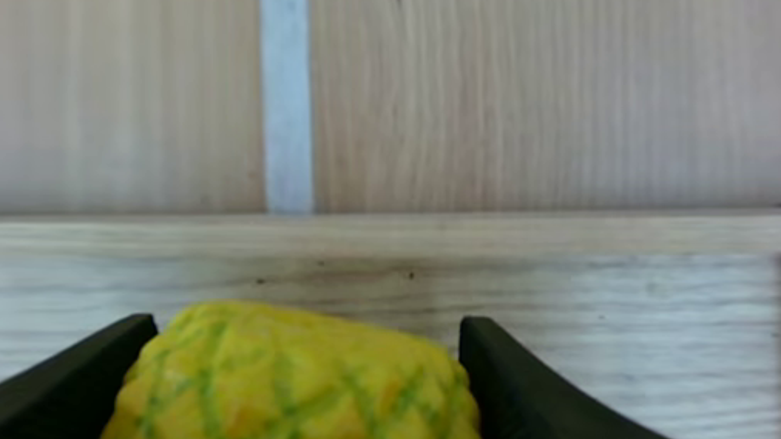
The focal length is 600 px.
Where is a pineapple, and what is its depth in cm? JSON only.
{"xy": [269, 425], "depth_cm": 7.9}
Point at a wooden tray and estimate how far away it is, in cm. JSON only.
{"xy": [715, 325], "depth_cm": 13.9}
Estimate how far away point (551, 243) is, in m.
0.13
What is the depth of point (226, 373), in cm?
8.5
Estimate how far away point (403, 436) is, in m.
0.08
